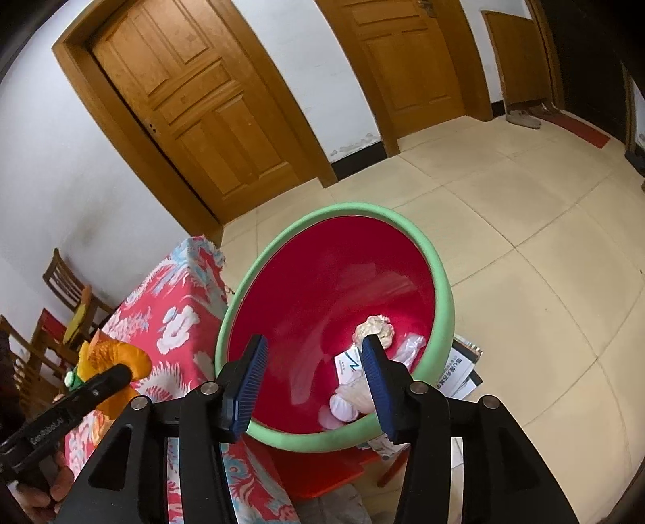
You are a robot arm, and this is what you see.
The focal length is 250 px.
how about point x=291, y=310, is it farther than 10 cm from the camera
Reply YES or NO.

YES

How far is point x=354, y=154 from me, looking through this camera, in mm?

1333

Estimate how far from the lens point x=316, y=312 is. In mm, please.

384

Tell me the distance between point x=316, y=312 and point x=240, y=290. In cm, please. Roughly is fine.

13

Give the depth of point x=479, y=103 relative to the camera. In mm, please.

1168

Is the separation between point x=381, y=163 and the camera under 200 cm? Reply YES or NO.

YES

